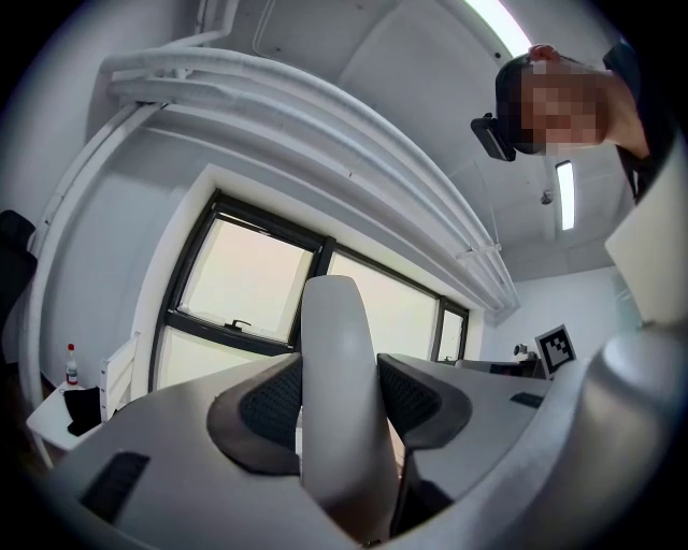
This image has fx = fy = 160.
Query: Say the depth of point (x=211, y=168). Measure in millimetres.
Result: 698 mm
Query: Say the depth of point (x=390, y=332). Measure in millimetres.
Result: 1497 mm
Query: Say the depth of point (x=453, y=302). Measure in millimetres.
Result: 2000 mm
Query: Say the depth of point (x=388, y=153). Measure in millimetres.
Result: 726 mm
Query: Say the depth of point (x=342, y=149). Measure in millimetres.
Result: 737 mm
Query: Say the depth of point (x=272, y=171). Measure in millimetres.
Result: 858 mm
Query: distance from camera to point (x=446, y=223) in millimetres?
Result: 1067 mm
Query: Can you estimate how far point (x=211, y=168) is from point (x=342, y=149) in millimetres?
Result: 777 mm
